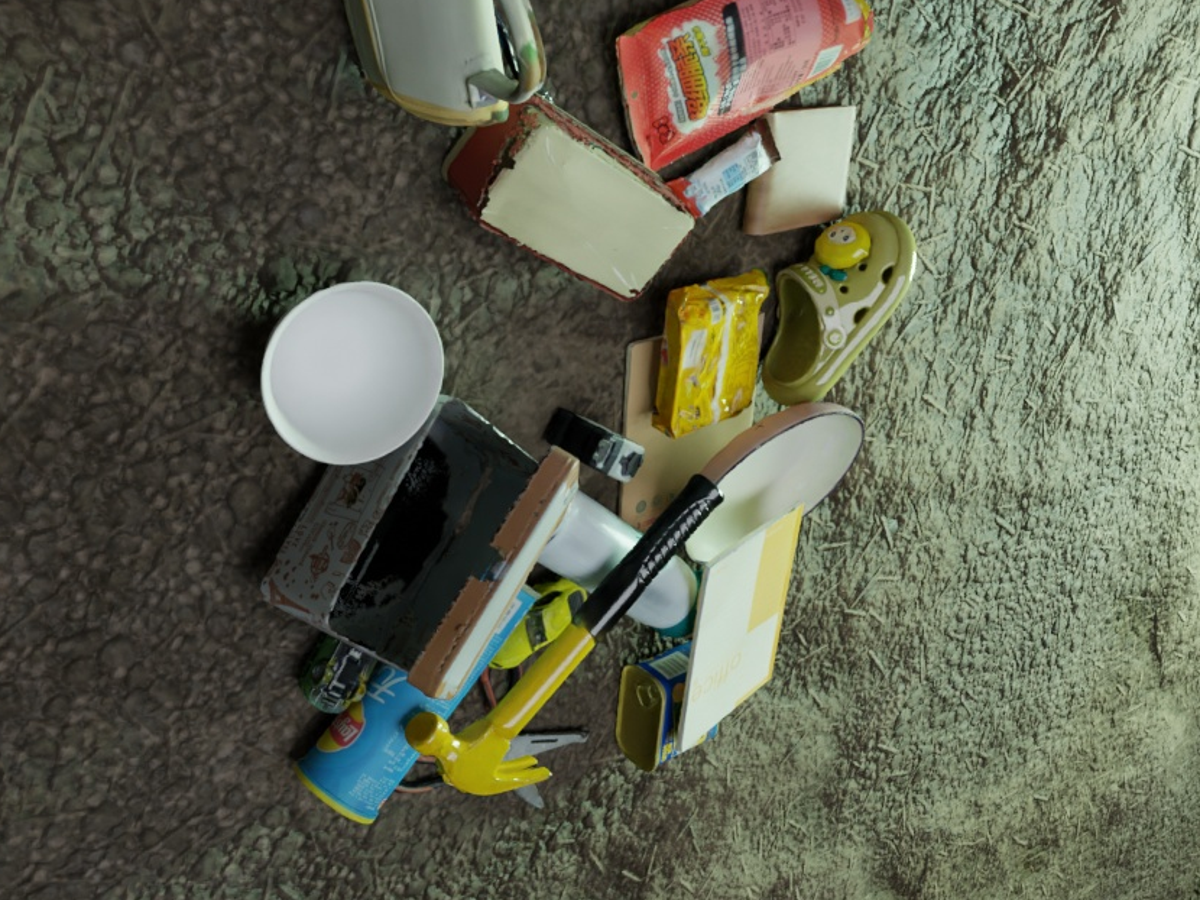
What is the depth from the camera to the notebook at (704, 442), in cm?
113.9
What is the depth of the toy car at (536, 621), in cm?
107.0
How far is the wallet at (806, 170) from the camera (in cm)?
109.6
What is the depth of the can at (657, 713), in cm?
122.3
